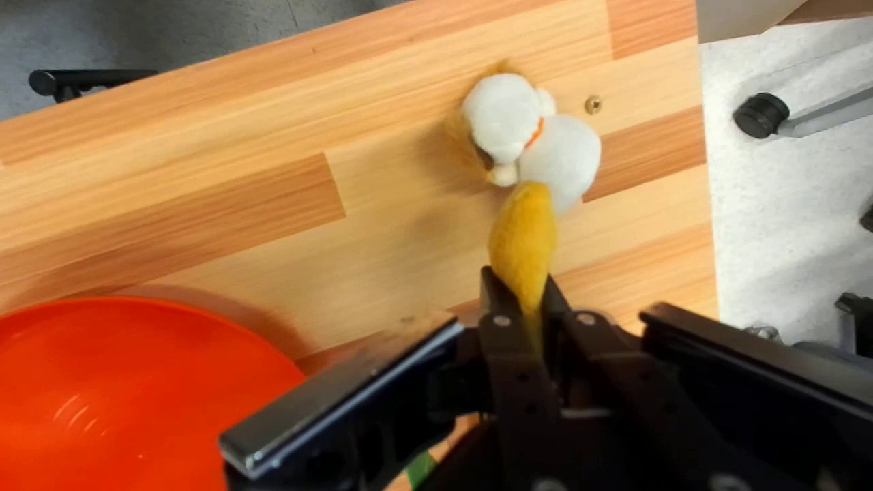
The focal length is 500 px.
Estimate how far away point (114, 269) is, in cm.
21.4
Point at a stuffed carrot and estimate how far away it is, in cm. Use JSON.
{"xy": [524, 234], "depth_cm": 16.0}
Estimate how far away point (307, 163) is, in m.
0.214
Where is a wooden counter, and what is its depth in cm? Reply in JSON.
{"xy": [382, 273], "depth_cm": 23.7}
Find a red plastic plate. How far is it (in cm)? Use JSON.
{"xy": [129, 389], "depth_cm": 23.2}
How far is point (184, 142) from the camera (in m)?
0.203
